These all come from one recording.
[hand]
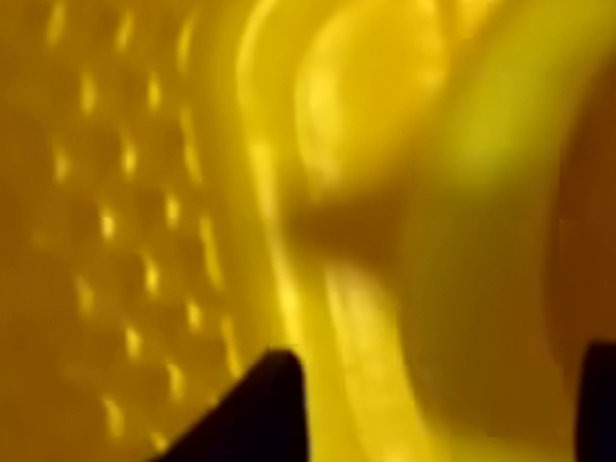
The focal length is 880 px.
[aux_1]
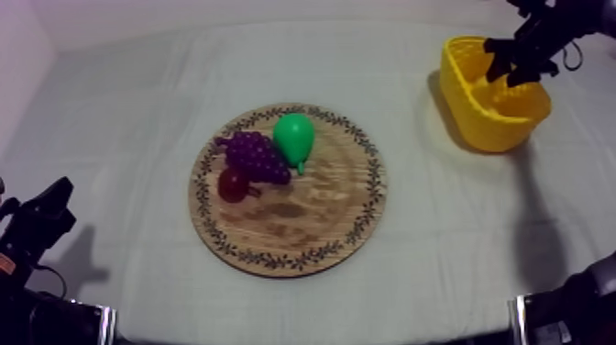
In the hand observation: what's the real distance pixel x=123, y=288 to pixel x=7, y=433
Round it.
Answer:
2 inches
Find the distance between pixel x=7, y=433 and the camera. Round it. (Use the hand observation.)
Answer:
6 inches
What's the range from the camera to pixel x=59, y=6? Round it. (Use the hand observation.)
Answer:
7 inches
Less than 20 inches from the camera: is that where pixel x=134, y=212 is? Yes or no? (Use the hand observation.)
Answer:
yes
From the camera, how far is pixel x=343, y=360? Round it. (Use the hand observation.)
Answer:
9 inches
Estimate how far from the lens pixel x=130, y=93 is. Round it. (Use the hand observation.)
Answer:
8 inches
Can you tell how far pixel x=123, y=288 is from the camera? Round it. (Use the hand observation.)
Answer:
8 inches
